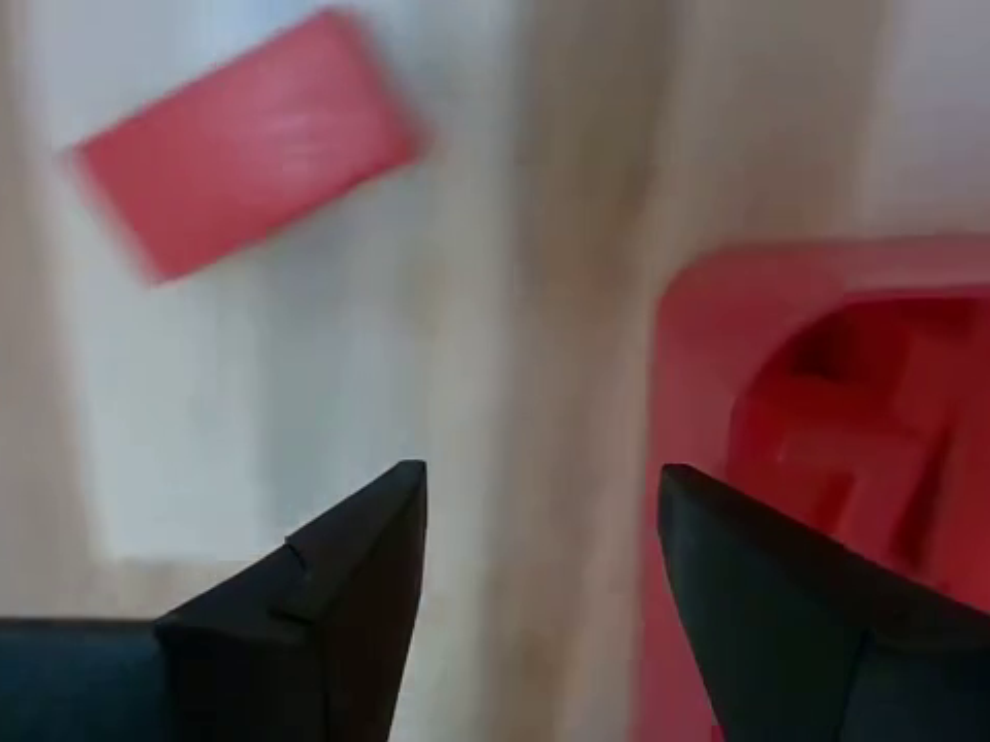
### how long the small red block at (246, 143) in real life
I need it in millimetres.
57 millimetres

